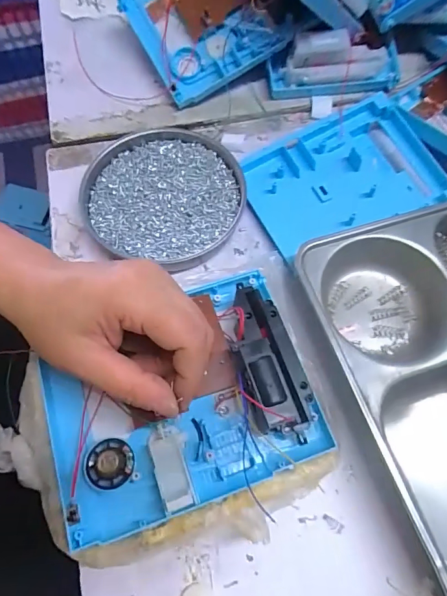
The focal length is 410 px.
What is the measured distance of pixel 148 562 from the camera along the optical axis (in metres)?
0.258

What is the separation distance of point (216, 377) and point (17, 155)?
4.035 ft

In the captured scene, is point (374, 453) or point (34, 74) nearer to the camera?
point (374, 453)

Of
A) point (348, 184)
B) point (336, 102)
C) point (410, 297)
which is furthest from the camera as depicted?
point (336, 102)

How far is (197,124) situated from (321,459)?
0.317 meters

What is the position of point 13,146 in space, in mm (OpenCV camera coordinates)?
(-622, -449, 1204)

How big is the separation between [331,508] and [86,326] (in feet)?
0.663

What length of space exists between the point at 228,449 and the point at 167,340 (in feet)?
0.307

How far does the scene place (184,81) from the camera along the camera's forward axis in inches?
15.81

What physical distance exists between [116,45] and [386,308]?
1.248ft

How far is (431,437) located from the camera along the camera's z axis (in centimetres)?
28.9

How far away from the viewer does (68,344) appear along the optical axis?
0.215 meters

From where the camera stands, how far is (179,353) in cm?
20.9

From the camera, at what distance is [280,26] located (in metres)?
0.387

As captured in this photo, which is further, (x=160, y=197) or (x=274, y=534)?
(x=160, y=197)

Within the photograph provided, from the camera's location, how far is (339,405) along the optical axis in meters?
0.289

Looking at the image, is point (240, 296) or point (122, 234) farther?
point (122, 234)

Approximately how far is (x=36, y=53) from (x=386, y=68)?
923 mm

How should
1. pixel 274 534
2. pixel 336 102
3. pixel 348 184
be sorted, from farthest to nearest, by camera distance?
pixel 336 102
pixel 348 184
pixel 274 534

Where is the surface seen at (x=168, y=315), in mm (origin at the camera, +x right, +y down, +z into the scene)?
(-28, 9, 205)

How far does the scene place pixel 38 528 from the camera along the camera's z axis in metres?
0.366

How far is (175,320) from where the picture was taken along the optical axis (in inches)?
8.11

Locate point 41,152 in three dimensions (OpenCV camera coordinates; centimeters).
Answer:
(-54.6, -43.5, 121.4)
